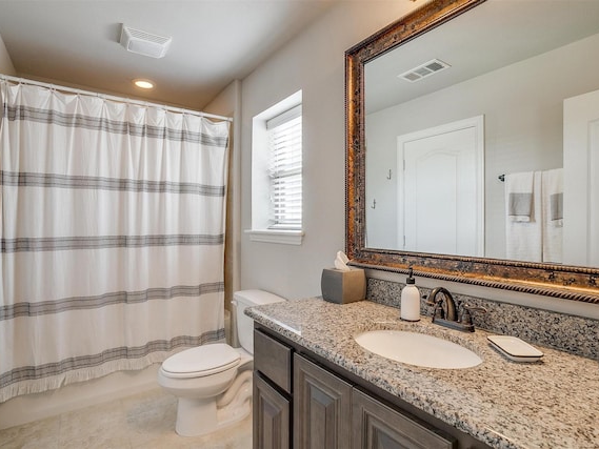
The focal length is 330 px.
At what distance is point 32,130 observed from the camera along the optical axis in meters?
2.06

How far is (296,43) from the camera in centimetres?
209

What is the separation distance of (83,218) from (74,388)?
1130mm

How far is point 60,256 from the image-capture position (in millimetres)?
2153

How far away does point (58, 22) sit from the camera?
6.65 feet

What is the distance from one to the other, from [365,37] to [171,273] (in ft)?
6.65

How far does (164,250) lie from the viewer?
2490mm

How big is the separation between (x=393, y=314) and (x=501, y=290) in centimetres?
40

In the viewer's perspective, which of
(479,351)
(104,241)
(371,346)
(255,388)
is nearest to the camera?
(479,351)

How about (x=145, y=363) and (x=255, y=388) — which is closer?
(x=255, y=388)

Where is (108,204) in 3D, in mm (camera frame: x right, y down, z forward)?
(-1308, -138, 2315)

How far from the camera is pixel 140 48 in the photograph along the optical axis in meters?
2.21

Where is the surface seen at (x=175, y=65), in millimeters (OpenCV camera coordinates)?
(-940, -1207, 2541)

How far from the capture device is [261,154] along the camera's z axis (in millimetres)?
2648

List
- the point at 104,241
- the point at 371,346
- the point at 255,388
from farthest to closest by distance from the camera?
the point at 104,241, the point at 255,388, the point at 371,346

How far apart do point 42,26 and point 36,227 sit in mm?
1236

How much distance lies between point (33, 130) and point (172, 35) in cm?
103

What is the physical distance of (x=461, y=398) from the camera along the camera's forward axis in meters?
0.68

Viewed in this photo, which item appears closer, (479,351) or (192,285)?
(479,351)

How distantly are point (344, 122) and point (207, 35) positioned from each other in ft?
3.71

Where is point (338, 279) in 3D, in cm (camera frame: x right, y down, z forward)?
(17, 24, 147)

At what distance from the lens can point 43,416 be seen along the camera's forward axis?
7.00 ft

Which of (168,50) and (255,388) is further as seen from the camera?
(168,50)
